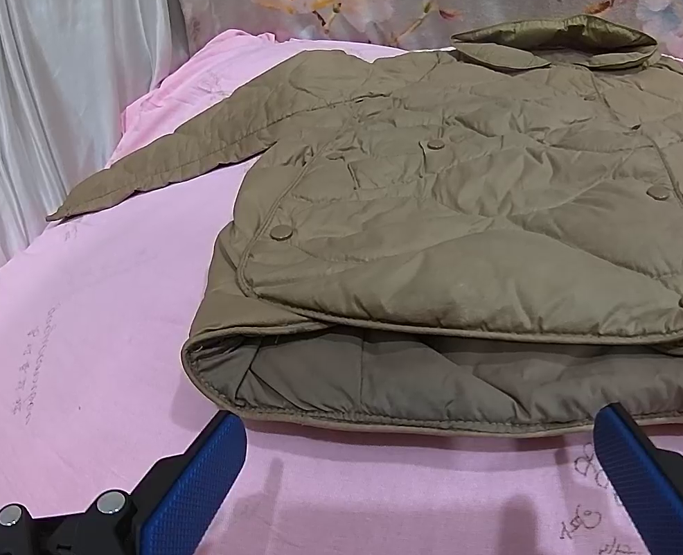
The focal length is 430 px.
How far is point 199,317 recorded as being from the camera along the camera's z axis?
18.5 centimetres

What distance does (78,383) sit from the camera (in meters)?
0.22

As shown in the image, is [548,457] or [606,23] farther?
[606,23]

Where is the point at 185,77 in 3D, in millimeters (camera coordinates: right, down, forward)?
(-245, -294, 565)

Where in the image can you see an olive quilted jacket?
(527, 222)

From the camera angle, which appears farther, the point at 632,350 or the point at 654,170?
the point at 654,170

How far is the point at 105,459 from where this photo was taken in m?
0.17

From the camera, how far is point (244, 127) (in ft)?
1.41

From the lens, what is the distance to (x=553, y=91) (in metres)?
0.37

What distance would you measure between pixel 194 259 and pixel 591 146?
27.2 centimetres

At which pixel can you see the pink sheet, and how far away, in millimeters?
(70, 389), 213 millimeters

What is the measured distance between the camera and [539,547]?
0.361 feet

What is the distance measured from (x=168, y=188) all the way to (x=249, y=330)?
0.961ft

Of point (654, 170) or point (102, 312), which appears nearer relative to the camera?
point (654, 170)

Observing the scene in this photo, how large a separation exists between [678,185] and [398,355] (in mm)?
185

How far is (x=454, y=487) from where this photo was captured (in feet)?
0.44

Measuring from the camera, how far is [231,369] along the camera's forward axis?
174mm

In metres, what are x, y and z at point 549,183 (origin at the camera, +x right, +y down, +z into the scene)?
(0.117, -0.054, 0.219)

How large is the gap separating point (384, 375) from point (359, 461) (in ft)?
0.12
